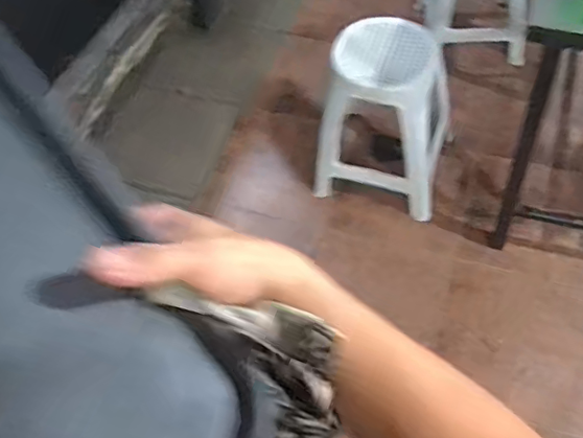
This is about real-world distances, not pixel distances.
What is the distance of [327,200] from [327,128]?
0.260m

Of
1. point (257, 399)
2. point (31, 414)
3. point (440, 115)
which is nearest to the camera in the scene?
point (31, 414)

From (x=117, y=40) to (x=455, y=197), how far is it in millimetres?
1378

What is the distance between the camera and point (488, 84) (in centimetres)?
218.0

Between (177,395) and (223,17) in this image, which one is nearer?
(177,395)

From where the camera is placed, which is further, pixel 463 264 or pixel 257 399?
pixel 463 264

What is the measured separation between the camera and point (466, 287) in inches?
62.17

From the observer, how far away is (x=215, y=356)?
378mm

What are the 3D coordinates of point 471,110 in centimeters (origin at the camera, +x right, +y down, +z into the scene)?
(71.3, -42.7, 222.4)

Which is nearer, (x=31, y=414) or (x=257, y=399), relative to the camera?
(x=31, y=414)

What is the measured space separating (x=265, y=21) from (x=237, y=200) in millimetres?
862

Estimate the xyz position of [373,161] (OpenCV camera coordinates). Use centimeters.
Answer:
(28.5, -19.4, 196.0)

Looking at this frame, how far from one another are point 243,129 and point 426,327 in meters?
1.068

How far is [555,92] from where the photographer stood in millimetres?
1973

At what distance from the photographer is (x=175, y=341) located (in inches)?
14.63

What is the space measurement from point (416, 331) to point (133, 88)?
1.388 meters

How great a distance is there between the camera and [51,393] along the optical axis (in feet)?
1.110

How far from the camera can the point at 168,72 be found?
228.9 centimetres

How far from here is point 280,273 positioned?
376mm

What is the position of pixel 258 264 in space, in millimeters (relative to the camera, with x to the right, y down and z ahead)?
(-17, 28, 368)

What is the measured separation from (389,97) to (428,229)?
453 millimetres

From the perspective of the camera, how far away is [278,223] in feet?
5.753

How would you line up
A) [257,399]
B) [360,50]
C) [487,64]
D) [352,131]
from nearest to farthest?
[257,399], [360,50], [352,131], [487,64]
